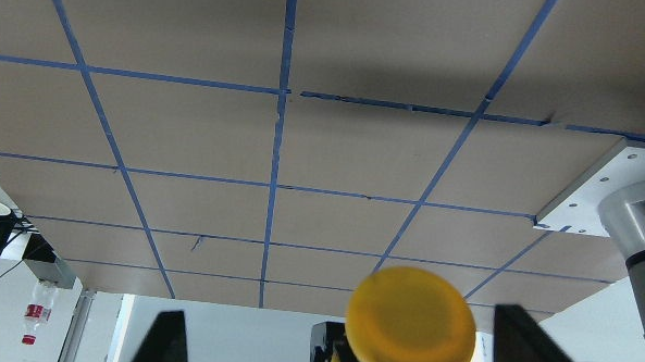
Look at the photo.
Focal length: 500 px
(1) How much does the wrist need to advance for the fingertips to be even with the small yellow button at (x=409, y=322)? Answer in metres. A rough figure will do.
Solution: 0.06 metres
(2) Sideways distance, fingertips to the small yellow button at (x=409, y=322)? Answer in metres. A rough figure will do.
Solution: 0.04 metres right
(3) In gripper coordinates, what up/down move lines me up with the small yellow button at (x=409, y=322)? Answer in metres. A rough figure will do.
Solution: 0.03 metres down
